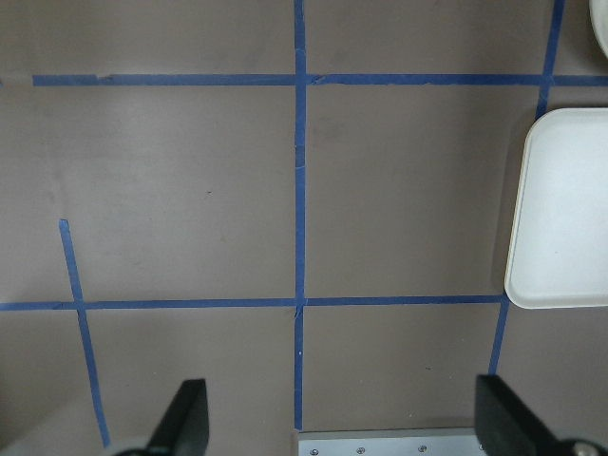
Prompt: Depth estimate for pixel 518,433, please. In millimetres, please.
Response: approximately 115 mm

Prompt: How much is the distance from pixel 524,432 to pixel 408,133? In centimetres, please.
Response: approximately 35.9 cm

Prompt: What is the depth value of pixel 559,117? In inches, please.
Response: approximately 17.1 in

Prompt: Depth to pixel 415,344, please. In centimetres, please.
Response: approximately 52.5 cm

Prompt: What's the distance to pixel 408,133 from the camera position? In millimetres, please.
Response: approximately 436 mm

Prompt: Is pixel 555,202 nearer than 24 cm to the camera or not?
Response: nope

